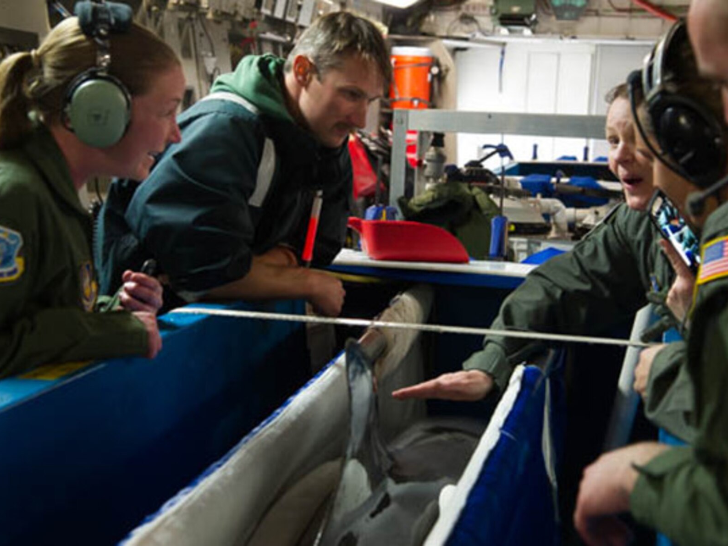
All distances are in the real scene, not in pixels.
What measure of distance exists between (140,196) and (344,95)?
1.80 ft

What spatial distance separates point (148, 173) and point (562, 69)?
9.09 metres

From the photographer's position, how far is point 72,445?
1.14 metres

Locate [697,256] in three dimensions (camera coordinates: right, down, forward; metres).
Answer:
(0.58, -0.03, 1.26)

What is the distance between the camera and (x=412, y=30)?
868 centimetres

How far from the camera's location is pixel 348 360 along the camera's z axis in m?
1.18

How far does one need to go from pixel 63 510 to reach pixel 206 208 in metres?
0.65

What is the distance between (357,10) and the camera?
7.13m

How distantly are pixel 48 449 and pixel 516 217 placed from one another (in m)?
3.01

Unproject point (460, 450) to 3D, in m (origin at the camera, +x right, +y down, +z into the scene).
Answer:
(0.22, 0.41, 1.68)

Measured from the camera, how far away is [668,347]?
3.40ft

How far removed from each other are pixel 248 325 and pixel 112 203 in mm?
437

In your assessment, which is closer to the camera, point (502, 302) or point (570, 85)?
point (502, 302)

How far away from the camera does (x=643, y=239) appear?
1671mm

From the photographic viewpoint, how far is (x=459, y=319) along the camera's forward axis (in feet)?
7.42

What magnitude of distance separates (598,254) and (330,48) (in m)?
0.81

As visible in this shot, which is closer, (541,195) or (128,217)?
(128,217)

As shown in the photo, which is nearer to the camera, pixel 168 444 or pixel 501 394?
pixel 168 444

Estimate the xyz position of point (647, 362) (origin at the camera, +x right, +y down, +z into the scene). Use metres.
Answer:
(0.46, 0.15, 1.19)

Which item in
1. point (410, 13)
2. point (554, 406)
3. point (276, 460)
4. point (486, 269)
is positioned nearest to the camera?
point (276, 460)

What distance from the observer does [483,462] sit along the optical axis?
0.98 m

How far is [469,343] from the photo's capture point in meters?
2.26

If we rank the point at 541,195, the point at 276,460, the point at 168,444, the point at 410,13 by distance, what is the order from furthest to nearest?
the point at 410,13
the point at 541,195
the point at 168,444
the point at 276,460
